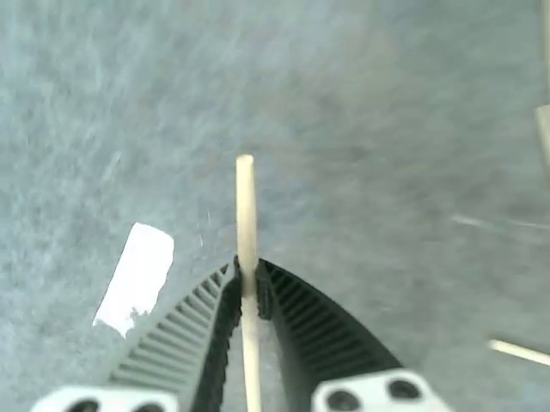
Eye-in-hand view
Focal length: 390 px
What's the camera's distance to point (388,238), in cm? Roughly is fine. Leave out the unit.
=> 21
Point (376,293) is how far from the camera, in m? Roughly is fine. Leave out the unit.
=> 0.22
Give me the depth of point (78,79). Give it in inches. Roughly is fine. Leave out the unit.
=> 7
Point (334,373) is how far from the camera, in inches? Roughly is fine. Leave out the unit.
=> 3
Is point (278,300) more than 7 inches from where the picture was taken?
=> no
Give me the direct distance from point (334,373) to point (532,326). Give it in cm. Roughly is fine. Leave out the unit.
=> 20
